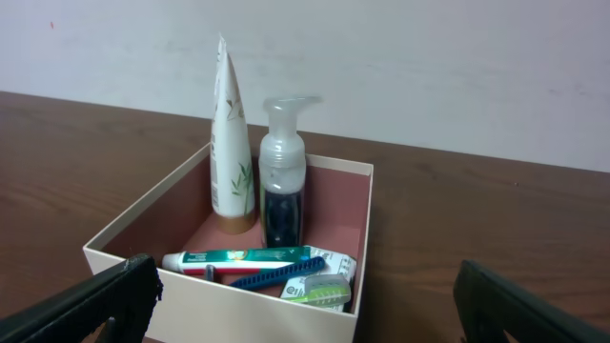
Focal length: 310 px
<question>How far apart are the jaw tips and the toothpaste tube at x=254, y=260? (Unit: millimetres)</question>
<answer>191</answer>
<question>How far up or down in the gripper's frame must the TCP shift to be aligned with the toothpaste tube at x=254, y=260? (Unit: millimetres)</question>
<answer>117 down</answer>
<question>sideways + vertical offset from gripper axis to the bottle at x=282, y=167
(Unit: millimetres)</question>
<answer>18 left; 39 down</answer>
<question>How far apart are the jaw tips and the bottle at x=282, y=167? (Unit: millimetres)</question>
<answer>180</answer>
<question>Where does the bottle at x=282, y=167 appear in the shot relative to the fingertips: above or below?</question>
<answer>above</answer>
